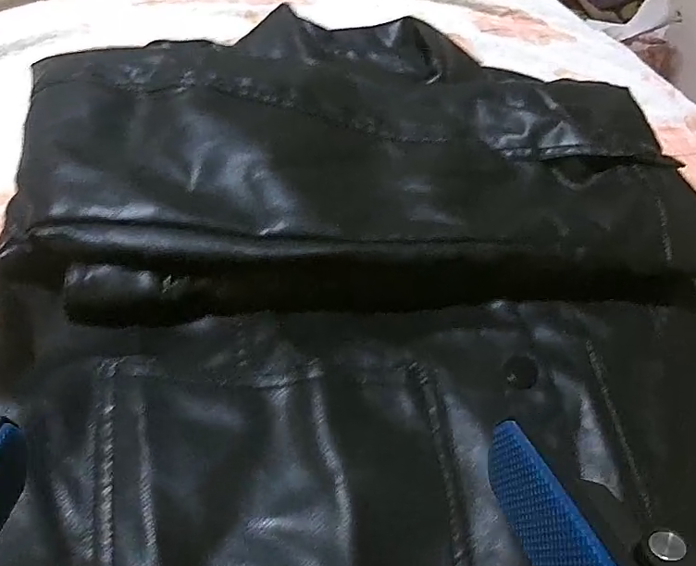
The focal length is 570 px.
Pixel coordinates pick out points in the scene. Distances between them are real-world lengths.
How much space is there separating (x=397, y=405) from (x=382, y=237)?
7.4 centimetres

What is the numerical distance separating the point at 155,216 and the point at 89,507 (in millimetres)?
121

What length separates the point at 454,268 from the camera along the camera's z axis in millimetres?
258

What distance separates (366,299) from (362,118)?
0.12 metres

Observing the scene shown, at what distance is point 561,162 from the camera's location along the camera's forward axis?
33.1 centimetres

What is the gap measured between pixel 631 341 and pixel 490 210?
10.3cm

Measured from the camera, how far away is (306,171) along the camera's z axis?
267 millimetres

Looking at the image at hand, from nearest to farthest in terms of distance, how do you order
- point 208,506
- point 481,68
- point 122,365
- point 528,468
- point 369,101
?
point 528,468 < point 208,506 < point 122,365 < point 369,101 < point 481,68

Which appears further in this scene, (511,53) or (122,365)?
(511,53)

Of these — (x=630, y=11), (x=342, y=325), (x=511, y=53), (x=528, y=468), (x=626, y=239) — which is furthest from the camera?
(x=630, y=11)

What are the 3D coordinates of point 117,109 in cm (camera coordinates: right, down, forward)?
(-11.8, -9.1, 27.0)

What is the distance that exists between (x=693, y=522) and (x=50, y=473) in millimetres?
263

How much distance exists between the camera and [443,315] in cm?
26.1

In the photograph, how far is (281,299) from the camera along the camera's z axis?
242 millimetres

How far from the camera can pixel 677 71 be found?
163.1 centimetres

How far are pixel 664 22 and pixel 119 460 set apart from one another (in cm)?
174.4

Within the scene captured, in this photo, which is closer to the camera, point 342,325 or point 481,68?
point 342,325

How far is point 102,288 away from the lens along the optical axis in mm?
215

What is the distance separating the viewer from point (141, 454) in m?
0.17

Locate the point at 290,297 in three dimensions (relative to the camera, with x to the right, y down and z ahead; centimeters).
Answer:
(-2.5, 0.6, 24.3)

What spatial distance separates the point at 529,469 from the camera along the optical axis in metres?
0.10

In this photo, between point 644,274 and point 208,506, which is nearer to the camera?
point 208,506

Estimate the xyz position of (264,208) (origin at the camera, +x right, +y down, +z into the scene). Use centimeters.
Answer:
(-3.6, -3.2, 24.4)
